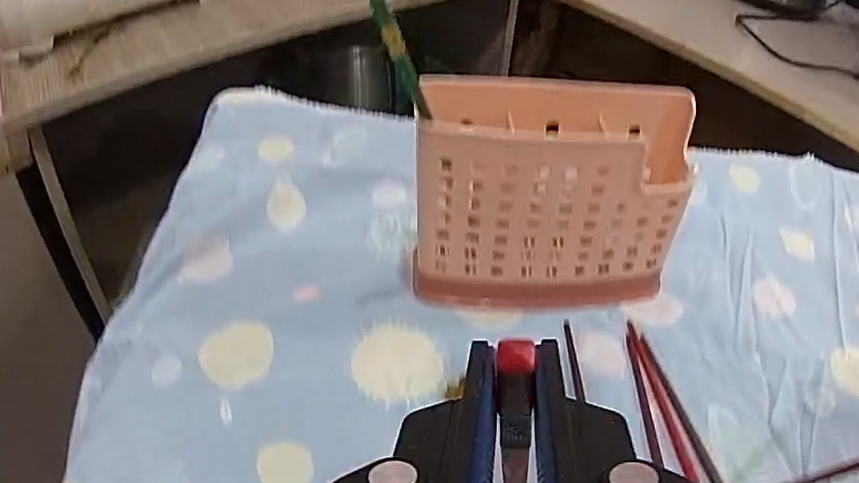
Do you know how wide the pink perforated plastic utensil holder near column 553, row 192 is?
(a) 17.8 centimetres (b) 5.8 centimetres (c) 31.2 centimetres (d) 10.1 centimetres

a

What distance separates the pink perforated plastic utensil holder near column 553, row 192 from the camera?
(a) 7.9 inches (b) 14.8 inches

b

